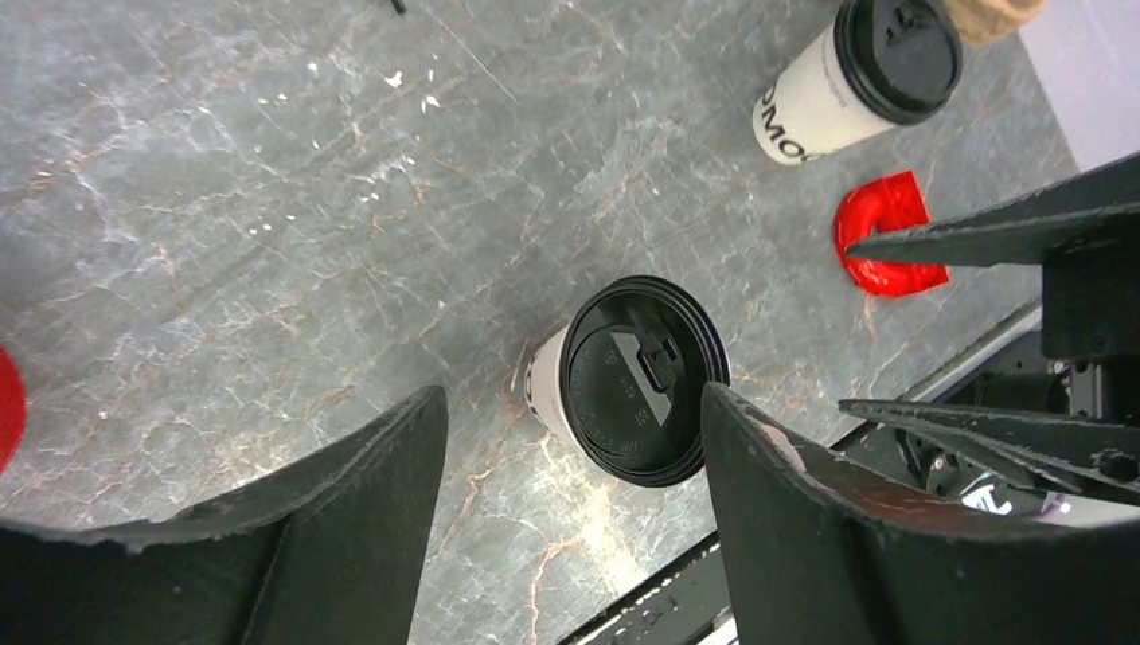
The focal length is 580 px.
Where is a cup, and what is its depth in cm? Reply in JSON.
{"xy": [869, 81], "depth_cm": 34.0}
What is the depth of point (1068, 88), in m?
0.587
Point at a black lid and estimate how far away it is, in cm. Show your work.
Pixel: (643, 350)
Edges: (612, 473), (670, 282)
Apparent size = sqrt((670 - 612)^2 + (473 - 282)^2) = 200 px
Physical size ≈ 9.0 cm
Distance = focal length * physical size / apparent size = 580 * 9.0 / 200 = 26.1 cm
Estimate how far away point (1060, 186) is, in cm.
18.9
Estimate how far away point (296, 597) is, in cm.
6.9
